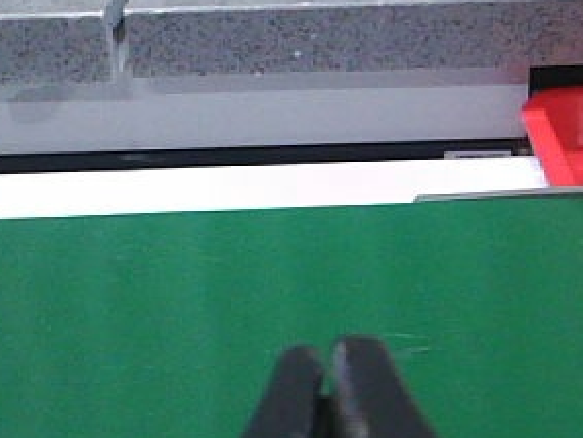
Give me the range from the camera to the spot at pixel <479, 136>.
56.6 centimetres
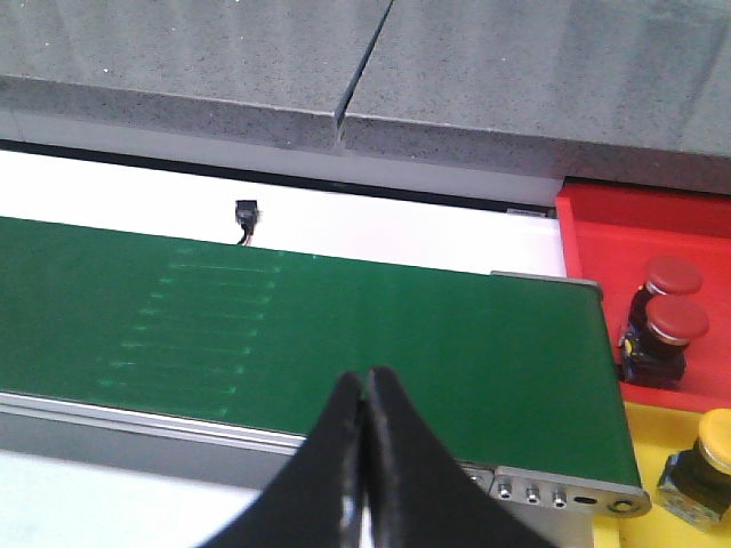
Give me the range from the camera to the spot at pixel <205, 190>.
59.2 centimetres
